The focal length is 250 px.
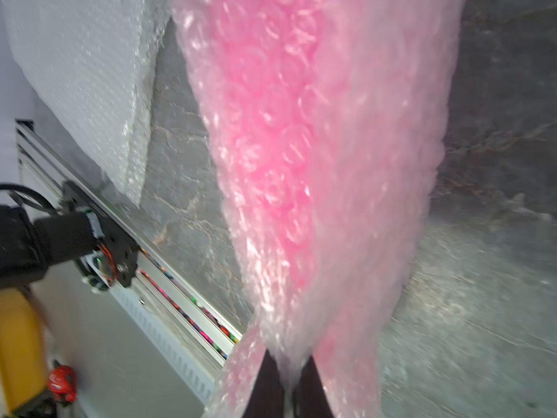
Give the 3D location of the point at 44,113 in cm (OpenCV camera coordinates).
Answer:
(-38.2, -14.5, 42.0)

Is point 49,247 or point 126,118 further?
point 49,247

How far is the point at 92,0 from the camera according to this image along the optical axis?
0.266 meters

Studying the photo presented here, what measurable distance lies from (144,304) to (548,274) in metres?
0.397

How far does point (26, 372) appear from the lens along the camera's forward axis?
569 millimetres

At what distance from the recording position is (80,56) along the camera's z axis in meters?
0.301

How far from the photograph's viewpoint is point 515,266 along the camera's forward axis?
0.433 feet

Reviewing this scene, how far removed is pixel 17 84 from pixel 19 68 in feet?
0.094

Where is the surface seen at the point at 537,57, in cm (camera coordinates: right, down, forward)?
(12.1, -6.6, 11.3)

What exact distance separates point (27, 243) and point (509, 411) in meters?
0.459

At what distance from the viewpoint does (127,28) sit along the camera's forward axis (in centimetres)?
24.4

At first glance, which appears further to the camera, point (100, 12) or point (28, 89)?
point (28, 89)

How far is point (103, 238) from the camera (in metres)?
0.362

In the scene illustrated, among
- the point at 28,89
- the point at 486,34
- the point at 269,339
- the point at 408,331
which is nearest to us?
the point at 269,339

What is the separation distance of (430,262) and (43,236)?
0.417 metres

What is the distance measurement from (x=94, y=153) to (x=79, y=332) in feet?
1.199

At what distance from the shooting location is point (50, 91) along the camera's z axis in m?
0.368

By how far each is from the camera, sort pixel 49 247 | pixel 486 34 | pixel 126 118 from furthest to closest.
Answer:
pixel 49 247 → pixel 126 118 → pixel 486 34

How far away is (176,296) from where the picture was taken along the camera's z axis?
306 millimetres

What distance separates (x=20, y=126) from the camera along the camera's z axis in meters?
0.481

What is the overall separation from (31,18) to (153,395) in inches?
20.70

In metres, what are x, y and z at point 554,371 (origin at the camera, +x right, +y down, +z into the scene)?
(0.145, 0.080, 0.131)

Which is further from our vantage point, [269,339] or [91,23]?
[91,23]
